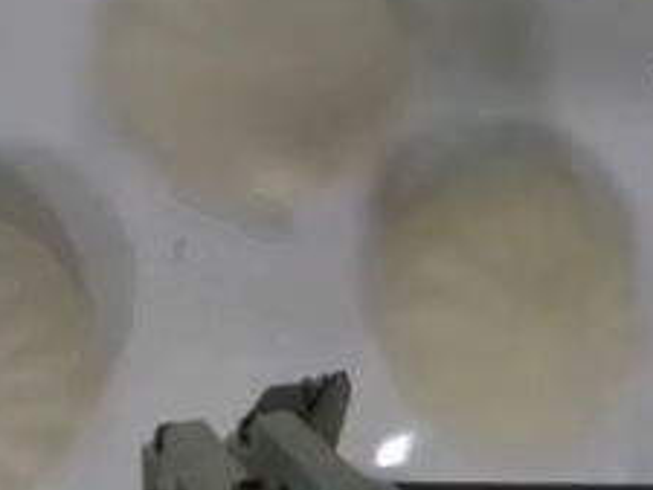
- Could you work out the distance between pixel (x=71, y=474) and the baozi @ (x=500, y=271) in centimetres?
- 13.3 centimeters.
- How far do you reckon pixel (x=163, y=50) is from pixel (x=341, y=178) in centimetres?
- 6.1 centimeters.
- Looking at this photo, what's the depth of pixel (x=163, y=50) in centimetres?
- 26.9 centimeters.
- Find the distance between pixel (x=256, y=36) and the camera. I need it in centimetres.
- 27.2 centimeters.
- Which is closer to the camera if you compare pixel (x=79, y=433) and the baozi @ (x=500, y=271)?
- Pixel (x=79, y=433).
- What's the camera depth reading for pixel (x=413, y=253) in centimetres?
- 28.7 centimeters.
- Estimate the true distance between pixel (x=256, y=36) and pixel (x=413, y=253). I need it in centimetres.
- 7.8 centimeters.
